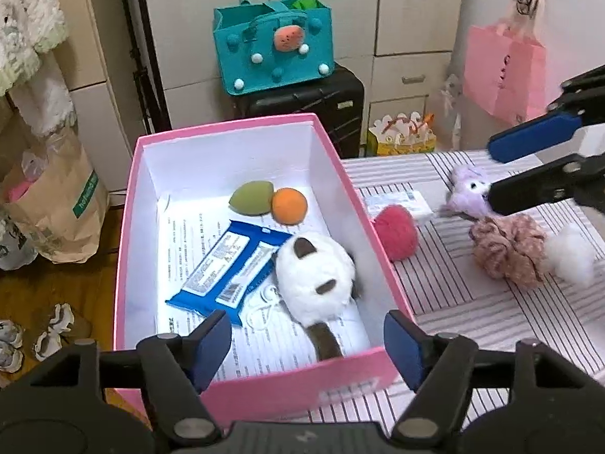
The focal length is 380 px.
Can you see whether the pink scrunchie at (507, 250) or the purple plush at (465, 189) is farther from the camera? The purple plush
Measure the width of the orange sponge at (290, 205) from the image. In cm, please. 4.1 centimetres
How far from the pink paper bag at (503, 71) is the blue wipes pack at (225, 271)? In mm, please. 999 millimetres
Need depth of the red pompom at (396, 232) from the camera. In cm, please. 38.9 centimetres
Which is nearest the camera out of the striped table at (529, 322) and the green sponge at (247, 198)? The striped table
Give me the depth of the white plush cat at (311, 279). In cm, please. 31.2 centimetres
